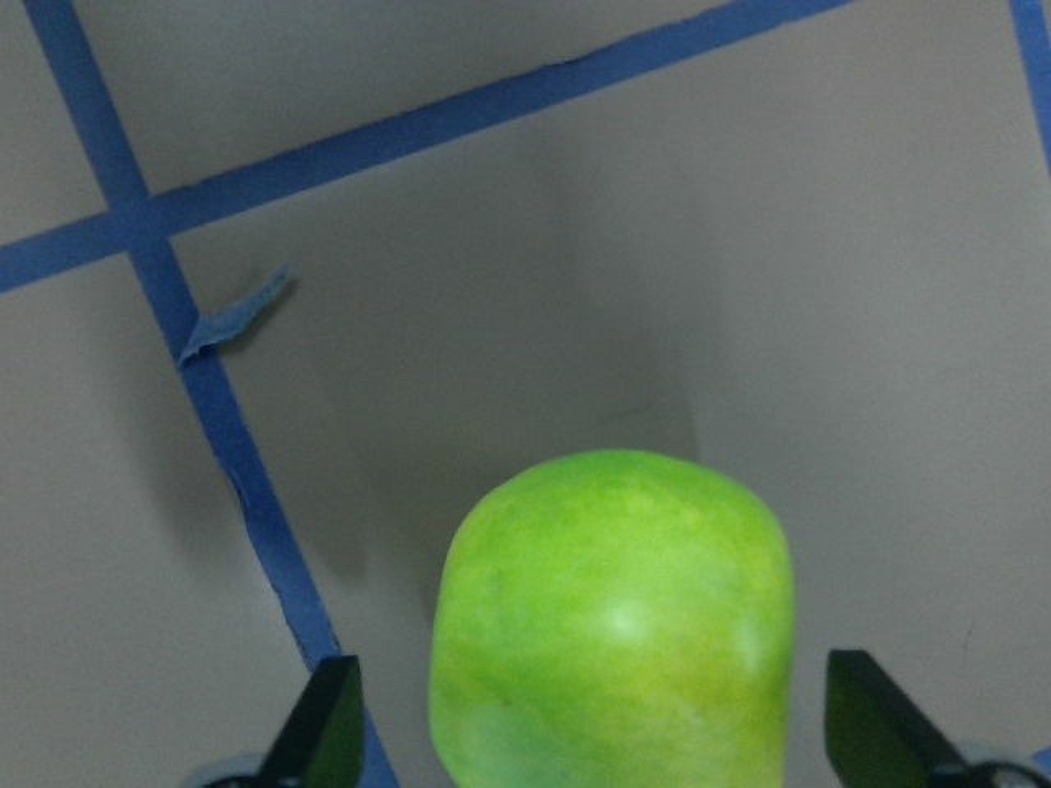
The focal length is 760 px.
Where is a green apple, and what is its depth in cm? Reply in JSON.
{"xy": [611, 652], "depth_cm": 13.3}
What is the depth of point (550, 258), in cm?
18.7
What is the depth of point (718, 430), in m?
0.20
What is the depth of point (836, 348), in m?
0.20
